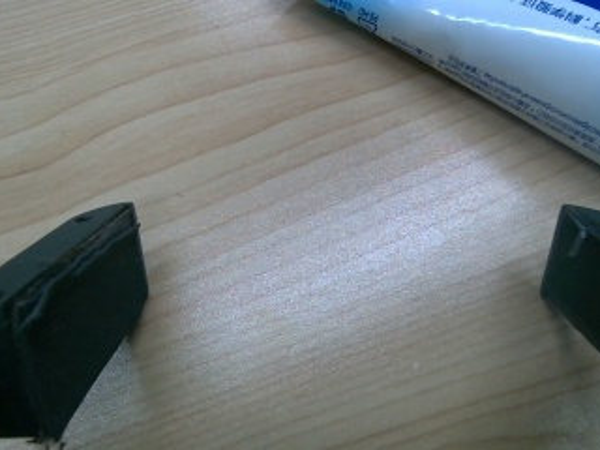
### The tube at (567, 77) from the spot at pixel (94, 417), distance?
133 mm

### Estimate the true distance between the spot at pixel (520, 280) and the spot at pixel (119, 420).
98 mm

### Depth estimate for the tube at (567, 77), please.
94 mm

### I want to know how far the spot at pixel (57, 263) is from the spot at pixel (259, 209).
52 mm

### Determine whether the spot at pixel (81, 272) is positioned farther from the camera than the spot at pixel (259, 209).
no

